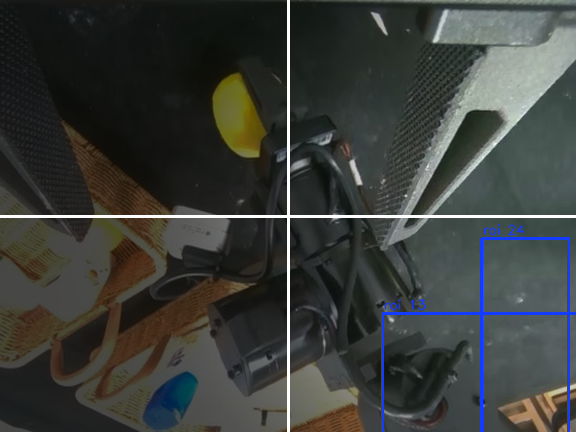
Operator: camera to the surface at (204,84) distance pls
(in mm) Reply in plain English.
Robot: 337 mm or so.
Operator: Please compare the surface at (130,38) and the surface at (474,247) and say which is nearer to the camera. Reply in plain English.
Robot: The surface at (130,38) is nearer.
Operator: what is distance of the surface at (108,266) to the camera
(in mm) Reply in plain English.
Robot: Its depth is about 425 mm.
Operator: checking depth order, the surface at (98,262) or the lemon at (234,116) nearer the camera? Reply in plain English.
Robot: That's the lemon at (234,116).
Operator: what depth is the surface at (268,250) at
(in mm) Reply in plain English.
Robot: Close to 233 mm.
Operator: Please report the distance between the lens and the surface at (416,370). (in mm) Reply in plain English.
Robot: 229 mm, roughly.
